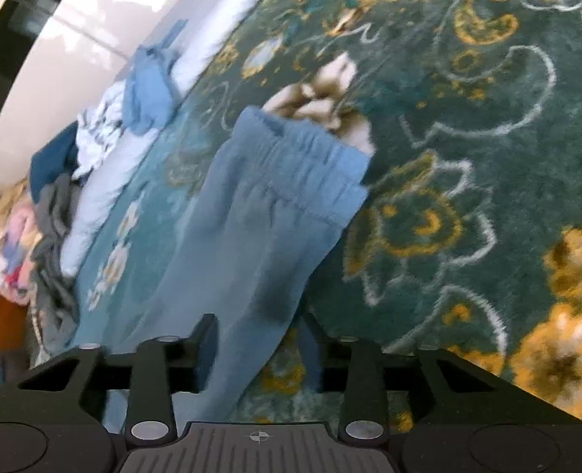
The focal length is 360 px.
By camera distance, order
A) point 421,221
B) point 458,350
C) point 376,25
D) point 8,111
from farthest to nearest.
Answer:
point 8,111 > point 376,25 > point 421,221 > point 458,350

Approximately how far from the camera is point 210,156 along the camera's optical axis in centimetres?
36.8

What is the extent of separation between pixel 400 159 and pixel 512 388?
136 mm

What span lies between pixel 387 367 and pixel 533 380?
6.5 centimetres

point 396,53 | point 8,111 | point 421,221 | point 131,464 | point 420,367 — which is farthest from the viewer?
point 8,111

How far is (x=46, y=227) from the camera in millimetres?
639

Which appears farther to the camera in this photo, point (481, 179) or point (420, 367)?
point (481, 179)

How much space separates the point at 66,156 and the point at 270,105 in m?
0.68

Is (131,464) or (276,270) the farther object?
(276,270)

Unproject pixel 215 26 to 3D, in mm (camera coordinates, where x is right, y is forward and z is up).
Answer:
(-116, 510, 341)

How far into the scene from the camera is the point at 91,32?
138.9 centimetres

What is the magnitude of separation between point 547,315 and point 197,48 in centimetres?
58.5

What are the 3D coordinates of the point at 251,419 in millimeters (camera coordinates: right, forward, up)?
(-21, 185, -102)

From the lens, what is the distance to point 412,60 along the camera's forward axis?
7.83 inches

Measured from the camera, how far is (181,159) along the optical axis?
440 mm

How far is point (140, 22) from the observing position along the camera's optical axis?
146.2cm

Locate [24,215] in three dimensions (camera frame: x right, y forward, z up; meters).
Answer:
(-0.885, 0.975, 0.073)

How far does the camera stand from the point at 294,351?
18.0 cm

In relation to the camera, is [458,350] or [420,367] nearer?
[420,367]

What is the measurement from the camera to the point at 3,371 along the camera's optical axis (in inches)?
28.42

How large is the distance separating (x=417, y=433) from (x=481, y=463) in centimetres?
1.4

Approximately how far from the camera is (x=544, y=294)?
10.8 cm

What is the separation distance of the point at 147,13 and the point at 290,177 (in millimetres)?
1806
